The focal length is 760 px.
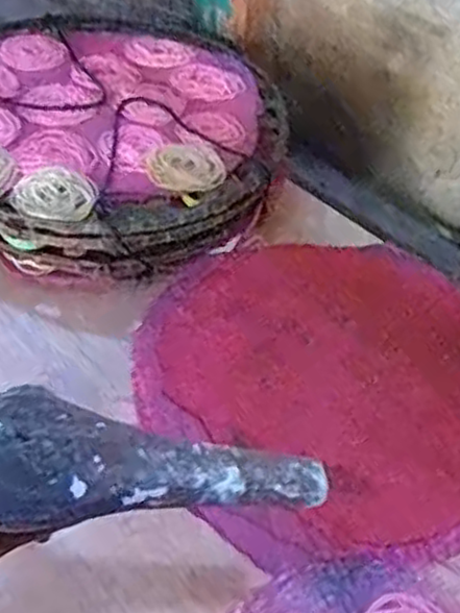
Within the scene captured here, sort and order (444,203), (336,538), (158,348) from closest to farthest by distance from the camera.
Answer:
(336,538)
(158,348)
(444,203)

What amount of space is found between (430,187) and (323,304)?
1.012ft

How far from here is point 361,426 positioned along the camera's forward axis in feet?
2.271

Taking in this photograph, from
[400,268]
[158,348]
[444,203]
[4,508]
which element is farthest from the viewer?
[444,203]

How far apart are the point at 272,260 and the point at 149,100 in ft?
0.771

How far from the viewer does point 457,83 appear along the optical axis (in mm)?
892

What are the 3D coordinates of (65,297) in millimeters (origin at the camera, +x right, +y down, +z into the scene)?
(-172, -10, 795)

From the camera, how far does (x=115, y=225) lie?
72.8cm

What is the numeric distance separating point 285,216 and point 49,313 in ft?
0.962

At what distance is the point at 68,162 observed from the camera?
791mm

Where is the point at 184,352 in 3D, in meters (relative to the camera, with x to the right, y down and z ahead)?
(-0.044, 0.044, 0.739)

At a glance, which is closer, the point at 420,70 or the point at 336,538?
the point at 336,538

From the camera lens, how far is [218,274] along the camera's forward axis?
2.637 ft

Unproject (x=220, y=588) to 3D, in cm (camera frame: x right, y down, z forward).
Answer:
(-0.7, 21.5, 59.0)

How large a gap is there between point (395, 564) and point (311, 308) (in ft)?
0.922

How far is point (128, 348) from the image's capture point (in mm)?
744

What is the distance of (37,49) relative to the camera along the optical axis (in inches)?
36.41

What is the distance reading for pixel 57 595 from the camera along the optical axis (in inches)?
22.57

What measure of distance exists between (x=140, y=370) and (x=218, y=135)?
0.946 feet

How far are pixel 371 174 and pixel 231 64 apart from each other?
0.273 metres

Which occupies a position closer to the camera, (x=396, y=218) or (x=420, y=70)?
(x=420, y=70)

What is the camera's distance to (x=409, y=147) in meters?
1.004

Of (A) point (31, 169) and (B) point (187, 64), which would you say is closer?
(A) point (31, 169)
